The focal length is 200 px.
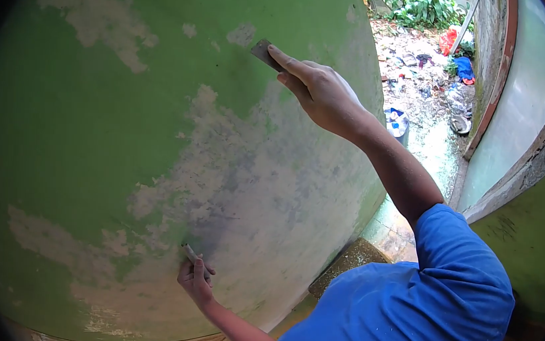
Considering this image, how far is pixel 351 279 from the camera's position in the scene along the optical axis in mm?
387

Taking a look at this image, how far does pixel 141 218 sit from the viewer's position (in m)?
0.275

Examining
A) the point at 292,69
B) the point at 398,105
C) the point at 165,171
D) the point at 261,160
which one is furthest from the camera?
the point at 398,105

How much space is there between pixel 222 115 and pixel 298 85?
0.124 metres

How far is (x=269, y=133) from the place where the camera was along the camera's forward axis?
385 millimetres

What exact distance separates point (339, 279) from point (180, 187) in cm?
39.1

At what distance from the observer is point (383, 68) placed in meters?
2.232

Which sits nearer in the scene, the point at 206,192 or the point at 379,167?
the point at 379,167

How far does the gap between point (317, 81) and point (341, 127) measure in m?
0.065

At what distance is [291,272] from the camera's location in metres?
0.863

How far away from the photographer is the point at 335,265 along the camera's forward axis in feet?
4.169

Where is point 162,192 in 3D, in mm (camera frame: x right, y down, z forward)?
(-173, 35, 287)

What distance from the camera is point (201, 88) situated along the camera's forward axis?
0.840ft

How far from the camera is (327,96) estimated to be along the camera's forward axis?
234mm

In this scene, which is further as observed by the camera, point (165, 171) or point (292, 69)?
point (165, 171)

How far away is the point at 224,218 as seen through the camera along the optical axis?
1.345 feet

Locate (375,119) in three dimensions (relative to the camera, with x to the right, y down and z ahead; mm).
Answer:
(138, -69, 246)

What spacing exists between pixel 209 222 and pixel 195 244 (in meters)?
0.061

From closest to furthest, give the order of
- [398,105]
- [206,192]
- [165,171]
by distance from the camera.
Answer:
[165,171], [206,192], [398,105]

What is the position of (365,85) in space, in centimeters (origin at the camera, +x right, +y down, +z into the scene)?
(28.0, -25.8, 53.5)

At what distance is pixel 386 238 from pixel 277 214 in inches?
54.46

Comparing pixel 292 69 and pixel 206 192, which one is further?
pixel 206 192

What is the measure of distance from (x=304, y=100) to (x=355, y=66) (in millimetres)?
316
